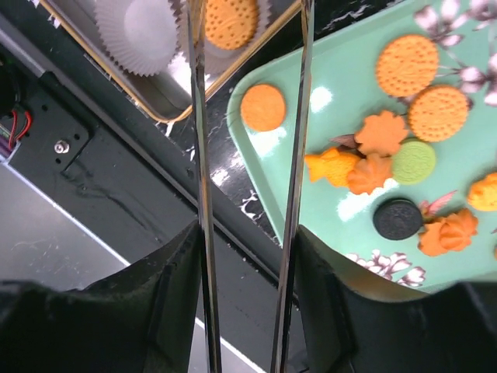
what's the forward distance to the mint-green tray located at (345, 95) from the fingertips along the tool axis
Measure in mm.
About 159 mm
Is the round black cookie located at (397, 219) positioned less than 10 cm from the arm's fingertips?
Nope
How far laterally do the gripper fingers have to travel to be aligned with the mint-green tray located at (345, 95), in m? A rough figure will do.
0.09 m to the right
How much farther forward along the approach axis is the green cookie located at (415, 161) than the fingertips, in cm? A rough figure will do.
About 12 cm
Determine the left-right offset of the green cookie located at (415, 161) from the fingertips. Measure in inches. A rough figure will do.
6 in to the right
